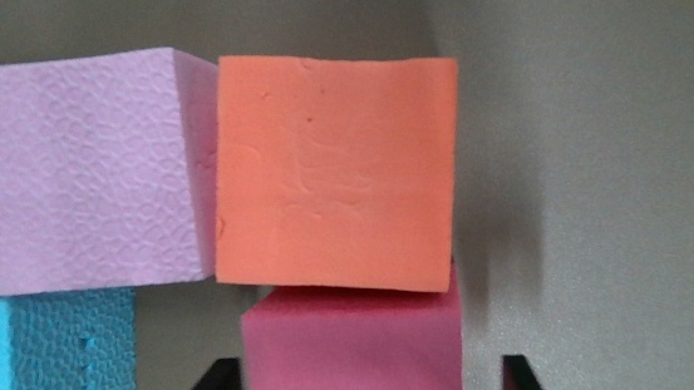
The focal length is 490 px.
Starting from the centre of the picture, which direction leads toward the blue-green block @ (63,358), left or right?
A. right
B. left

B

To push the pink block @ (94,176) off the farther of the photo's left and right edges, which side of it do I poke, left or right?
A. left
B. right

A

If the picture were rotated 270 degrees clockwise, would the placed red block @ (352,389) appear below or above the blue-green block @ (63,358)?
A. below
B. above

B

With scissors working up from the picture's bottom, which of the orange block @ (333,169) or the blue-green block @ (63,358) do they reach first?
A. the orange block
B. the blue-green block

B

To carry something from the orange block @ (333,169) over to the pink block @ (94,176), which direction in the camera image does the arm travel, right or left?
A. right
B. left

B

